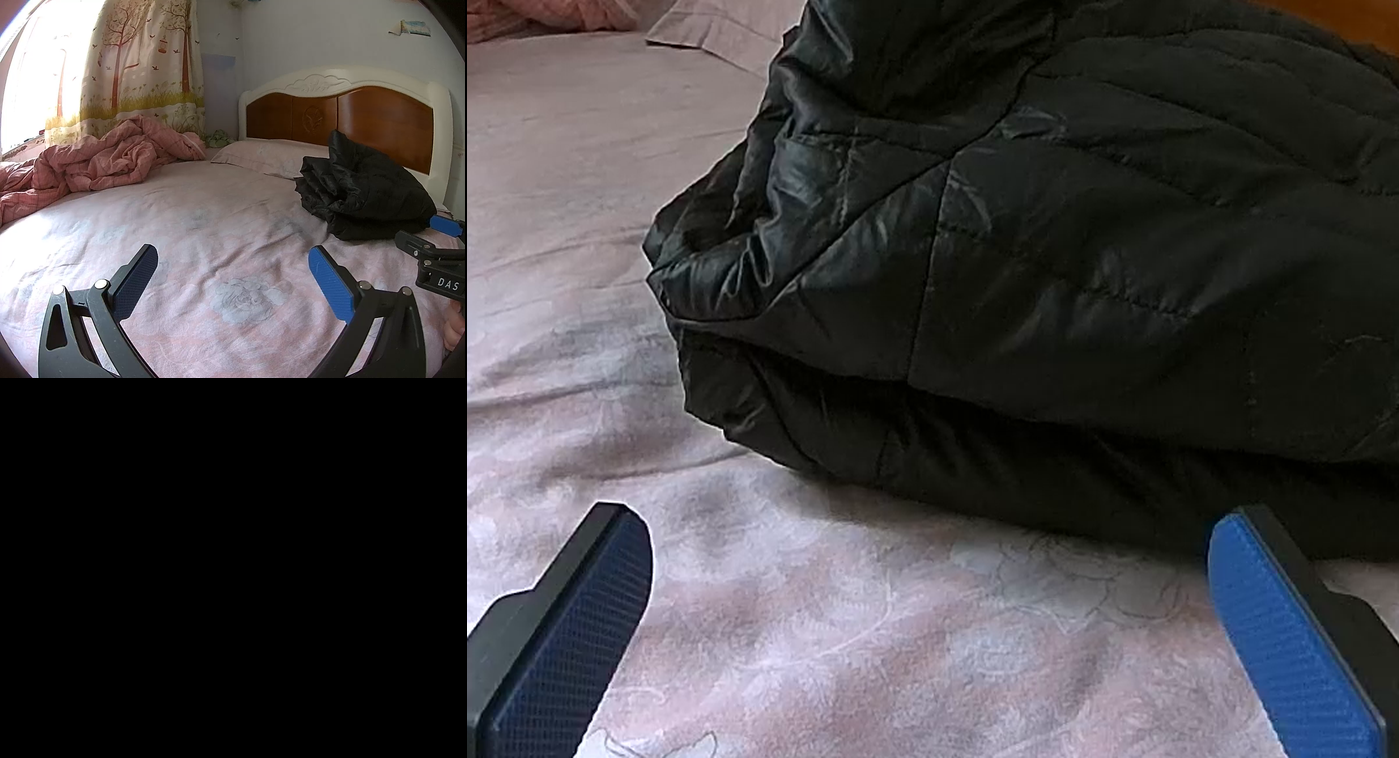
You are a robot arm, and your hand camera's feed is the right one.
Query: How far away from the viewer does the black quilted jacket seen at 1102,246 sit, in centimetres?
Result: Roughly 17.9 centimetres.
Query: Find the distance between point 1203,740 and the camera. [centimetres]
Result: Roughly 15.9 centimetres.
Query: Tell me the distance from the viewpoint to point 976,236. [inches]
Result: Roughly 7.0 inches.
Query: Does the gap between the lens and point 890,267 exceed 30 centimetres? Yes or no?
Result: No.
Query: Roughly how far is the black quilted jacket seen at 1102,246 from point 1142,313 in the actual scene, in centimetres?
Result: Roughly 1.8 centimetres.
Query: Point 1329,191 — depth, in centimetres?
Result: Roughly 19.5 centimetres.
